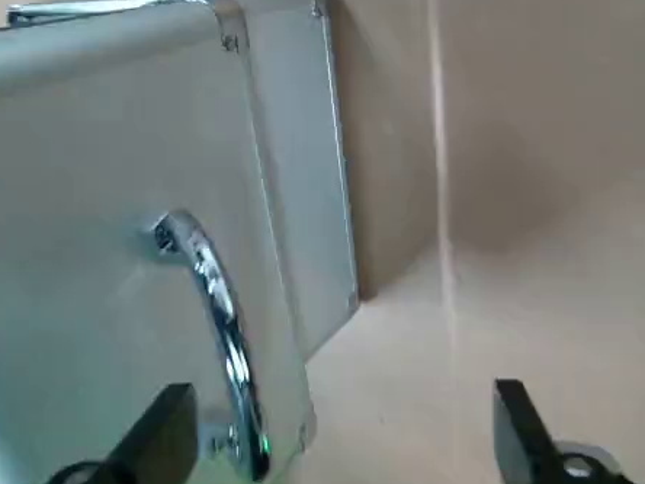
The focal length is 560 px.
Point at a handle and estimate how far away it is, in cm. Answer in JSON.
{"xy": [179, 237], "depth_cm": 24.5}
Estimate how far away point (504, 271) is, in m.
0.365
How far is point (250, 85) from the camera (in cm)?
30.0
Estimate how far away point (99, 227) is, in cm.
21.8
